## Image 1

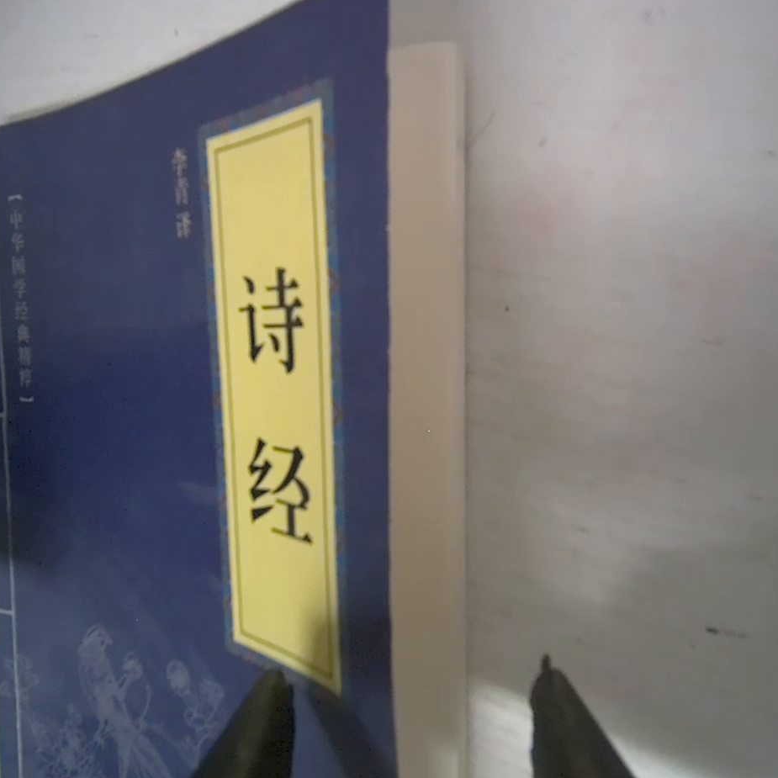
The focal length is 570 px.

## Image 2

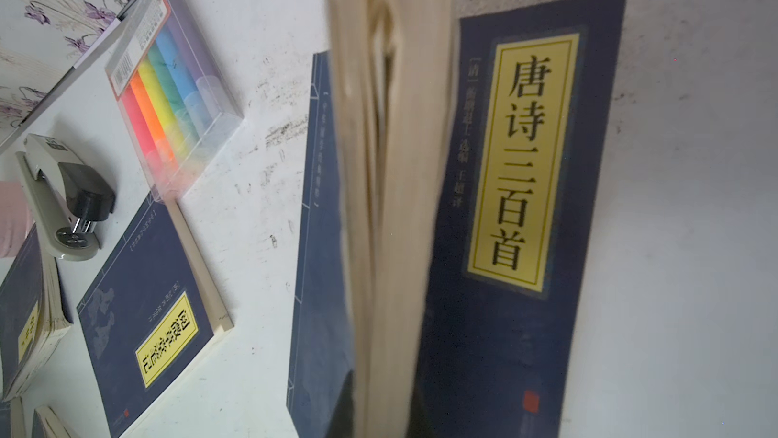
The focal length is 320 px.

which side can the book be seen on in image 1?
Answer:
left
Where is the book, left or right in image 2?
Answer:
left
